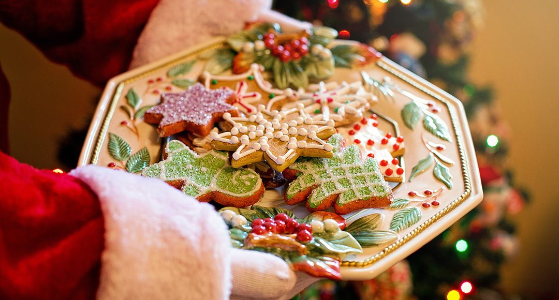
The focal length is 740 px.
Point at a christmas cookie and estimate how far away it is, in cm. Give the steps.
Position in the image: (275, 137)
Opposite edges: (212, 140), (334, 132)
Span in the image = √((334 - 212)² + (140 - 132)²) = 122 px
Physical span ≈ 10.3 cm
Depth = focal length × physical span / span in the image = 740 × 10.3 / 122 = 62.5 cm
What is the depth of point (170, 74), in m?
0.725
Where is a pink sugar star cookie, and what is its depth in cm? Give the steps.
Position in the image: (190, 110)
Opposite edges: (145, 120), (232, 105)
Span in the image = √((232 - 145)² + (120 - 105)²) = 88 px
Physical span ≈ 7.9 cm
Depth = focal length × physical span / span in the image = 740 × 7.9 / 88 = 66.4 cm
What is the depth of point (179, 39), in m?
0.747
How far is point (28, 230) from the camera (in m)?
0.485
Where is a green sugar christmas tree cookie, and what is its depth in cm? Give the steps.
Position in the image: (207, 176)
Opposite edges: (145, 168), (263, 193)
Span in the image = √((263 - 145)² + (193 - 168)²) = 121 px
Physical span ≈ 9.7 cm
Depth = focal length × physical span / span in the image = 740 × 9.7 / 121 = 59.3 cm
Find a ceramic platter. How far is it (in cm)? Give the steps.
Position in the image: (389, 118)
Opposite edges: (101, 99), (479, 180)
Span in the image = √((479 - 101)² + (180 - 99)²) = 387 px
Physical span ≈ 34.4 cm
Depth = focal length × physical span / span in the image = 740 × 34.4 / 387 = 65.8 cm
